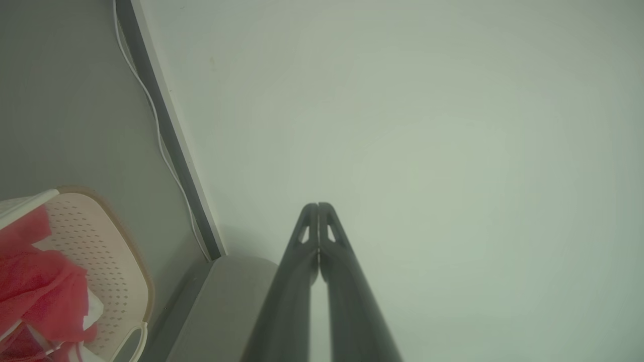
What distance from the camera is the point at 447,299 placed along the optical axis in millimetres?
1001

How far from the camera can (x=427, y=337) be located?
1.137 m

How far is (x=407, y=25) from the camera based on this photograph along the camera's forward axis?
0.554 m

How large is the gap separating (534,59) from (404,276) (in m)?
0.786

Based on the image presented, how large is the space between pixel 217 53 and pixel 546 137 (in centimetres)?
91.4

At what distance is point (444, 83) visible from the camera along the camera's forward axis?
0.613 m

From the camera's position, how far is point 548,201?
2.460 feet

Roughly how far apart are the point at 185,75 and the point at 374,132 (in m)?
0.530

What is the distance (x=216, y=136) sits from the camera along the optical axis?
72.0 centimetres

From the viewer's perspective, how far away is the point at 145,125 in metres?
0.648

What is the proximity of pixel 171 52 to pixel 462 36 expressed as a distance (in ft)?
2.344

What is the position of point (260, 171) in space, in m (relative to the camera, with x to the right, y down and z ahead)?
(-0.194, -0.064, 0.772)

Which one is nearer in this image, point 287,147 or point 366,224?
point 287,147

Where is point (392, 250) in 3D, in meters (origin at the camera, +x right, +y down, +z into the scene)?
(0.255, 0.214, 0.895)

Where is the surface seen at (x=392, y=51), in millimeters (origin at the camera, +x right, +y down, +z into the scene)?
(168, -337, 584)

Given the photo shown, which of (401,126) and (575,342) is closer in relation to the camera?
(401,126)

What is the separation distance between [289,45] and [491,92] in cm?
52.6

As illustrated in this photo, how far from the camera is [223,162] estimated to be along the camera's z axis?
2.509 feet

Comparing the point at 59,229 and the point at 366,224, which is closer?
the point at 59,229

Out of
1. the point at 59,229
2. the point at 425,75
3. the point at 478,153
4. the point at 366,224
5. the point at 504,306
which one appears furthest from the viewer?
the point at 504,306

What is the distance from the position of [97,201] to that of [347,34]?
0.595 meters

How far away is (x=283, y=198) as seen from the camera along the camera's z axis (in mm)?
819

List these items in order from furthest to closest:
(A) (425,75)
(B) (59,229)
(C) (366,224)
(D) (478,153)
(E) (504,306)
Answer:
1. (E) (504,306)
2. (C) (366,224)
3. (D) (478,153)
4. (A) (425,75)
5. (B) (59,229)
